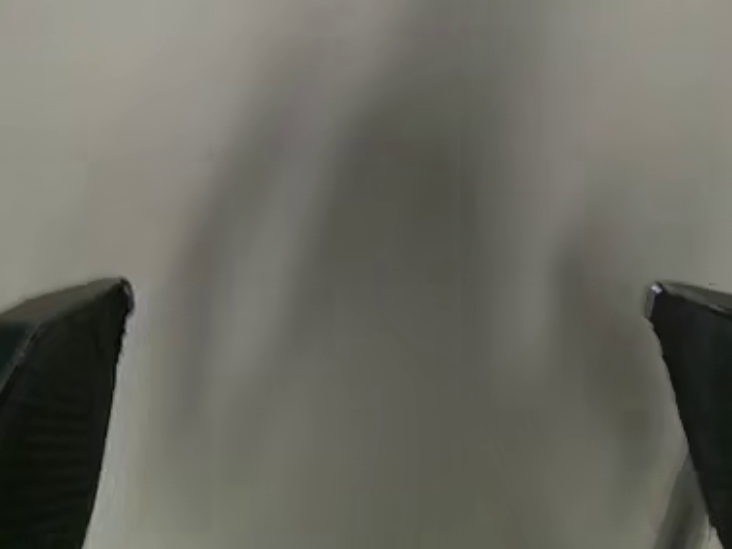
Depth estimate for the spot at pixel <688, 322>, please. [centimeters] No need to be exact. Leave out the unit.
9
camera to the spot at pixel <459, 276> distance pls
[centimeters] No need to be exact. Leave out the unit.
16
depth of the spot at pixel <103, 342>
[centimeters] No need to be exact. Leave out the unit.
9
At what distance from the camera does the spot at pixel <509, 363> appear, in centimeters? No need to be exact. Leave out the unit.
15
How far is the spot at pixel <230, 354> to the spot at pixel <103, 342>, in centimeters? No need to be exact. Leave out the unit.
7
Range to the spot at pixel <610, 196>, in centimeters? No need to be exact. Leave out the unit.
16
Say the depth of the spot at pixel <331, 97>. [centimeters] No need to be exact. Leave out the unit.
18
